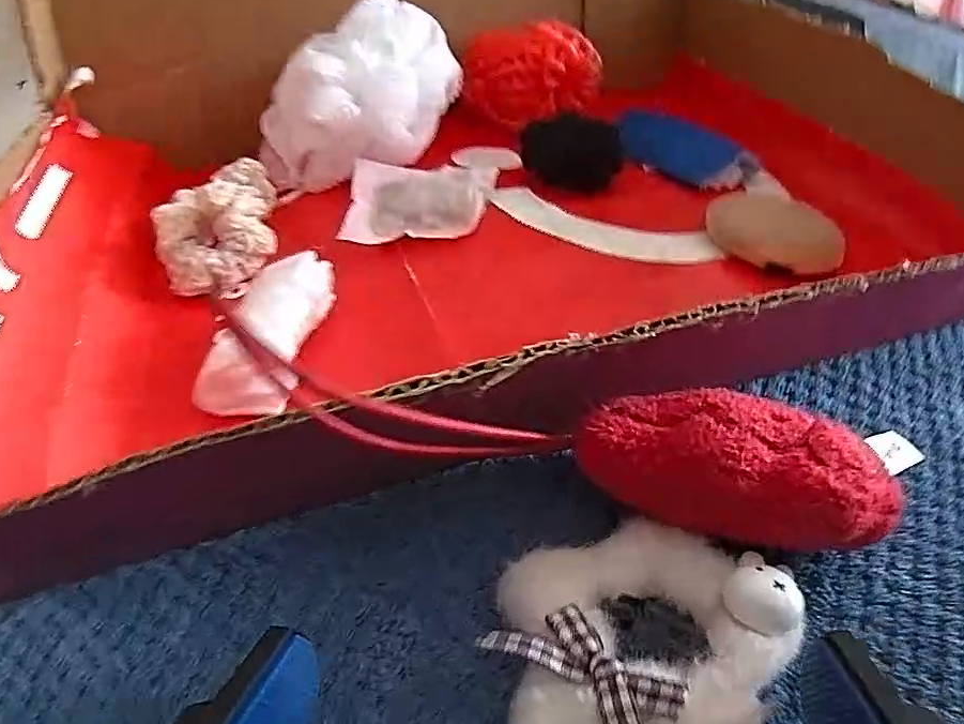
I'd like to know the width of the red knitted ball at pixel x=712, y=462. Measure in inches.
1.1

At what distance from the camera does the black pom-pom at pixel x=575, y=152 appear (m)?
0.245

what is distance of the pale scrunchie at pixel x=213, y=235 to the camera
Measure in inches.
7.9

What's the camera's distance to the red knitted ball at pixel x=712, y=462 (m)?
0.123

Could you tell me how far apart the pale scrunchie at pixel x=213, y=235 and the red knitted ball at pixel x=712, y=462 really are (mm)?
186

